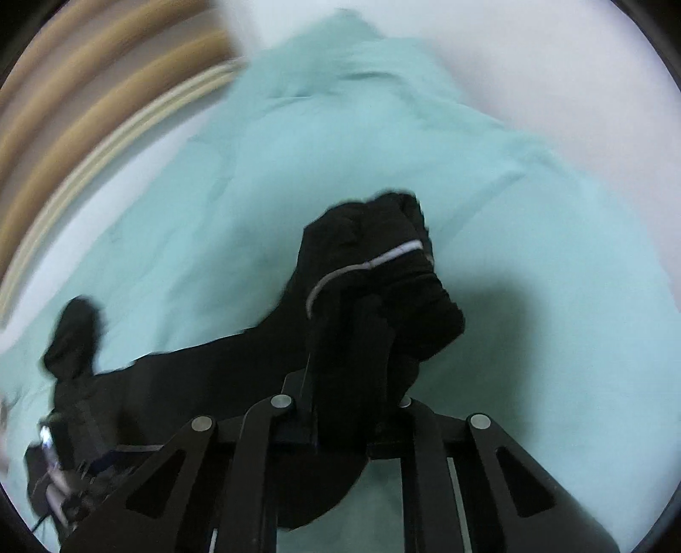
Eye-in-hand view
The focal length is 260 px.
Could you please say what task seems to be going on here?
The gripper seems to be picking up or handling a piece of dark fabric.

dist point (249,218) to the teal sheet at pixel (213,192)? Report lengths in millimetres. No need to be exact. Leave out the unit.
165

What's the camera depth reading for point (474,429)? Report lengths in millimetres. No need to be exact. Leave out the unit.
60

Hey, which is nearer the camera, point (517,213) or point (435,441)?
point (435,441)

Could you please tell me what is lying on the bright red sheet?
The sheet is actually light teal rather than red, and dark fabric is lying on it.

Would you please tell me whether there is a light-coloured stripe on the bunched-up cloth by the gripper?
Yes, a thin light-coloured stripe runs across it.

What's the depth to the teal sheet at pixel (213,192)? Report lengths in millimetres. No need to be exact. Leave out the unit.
435

